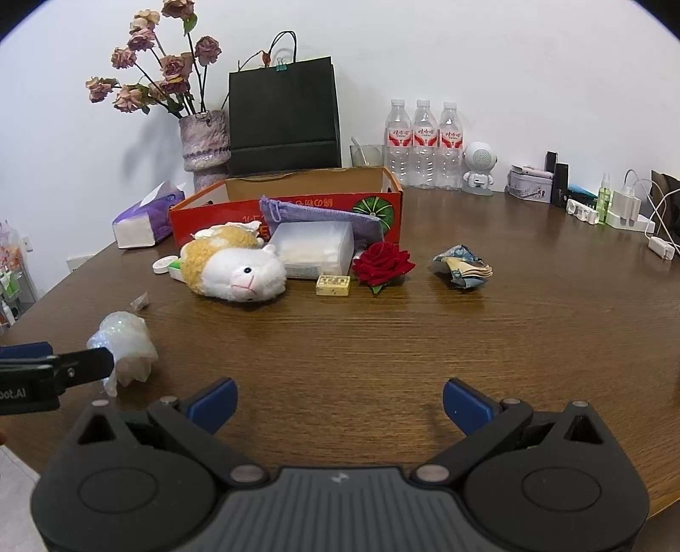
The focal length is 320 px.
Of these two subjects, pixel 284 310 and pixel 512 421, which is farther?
pixel 284 310

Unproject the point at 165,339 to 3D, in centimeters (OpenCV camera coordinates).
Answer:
(-16.1, 3.1, 25.6)

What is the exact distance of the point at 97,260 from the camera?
1.529 ft

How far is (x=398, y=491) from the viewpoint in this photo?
0.051m

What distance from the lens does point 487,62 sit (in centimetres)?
54.5

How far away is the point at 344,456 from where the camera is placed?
16.2 cm

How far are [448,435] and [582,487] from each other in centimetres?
13.4

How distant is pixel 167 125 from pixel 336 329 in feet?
2.864

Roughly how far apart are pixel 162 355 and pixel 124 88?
0.661 meters

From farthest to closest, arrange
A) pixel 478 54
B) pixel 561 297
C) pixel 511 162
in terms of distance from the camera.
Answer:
1. pixel 511 162
2. pixel 478 54
3. pixel 561 297

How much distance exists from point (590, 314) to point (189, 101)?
84.3cm

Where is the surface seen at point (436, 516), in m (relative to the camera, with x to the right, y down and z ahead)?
(0.016, 0.036, 0.044)

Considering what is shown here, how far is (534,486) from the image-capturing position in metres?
0.045

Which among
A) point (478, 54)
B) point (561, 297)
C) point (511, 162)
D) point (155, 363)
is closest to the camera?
point (155, 363)

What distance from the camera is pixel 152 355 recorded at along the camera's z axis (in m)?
0.204

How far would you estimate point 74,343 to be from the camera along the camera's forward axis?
0.254m

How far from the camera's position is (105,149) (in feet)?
2.443

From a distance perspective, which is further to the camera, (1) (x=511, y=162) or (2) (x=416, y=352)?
(1) (x=511, y=162)

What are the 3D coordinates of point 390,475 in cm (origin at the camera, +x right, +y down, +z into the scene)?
(1.0, 3.3, 5.5)

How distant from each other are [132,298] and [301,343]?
0.242m

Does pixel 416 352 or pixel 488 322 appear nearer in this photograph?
pixel 416 352

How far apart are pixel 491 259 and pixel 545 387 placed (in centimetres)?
21.7

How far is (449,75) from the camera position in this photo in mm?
586
